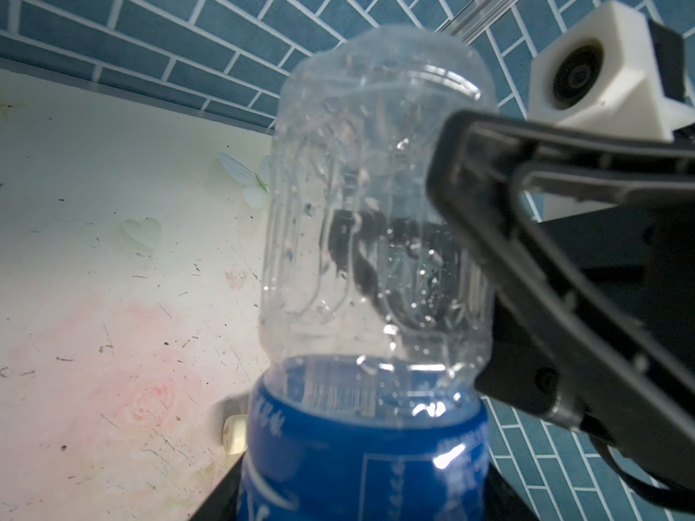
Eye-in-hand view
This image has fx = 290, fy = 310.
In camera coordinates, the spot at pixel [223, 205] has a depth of 39.8 cm.
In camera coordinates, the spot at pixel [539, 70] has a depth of 11.7 cm.
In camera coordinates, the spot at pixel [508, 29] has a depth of 49.6 cm.
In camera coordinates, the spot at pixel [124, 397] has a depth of 24.8 cm.
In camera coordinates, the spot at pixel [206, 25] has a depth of 35.5 cm.
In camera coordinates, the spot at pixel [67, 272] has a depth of 25.8 cm.
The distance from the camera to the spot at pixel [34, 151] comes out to 27.7 cm.
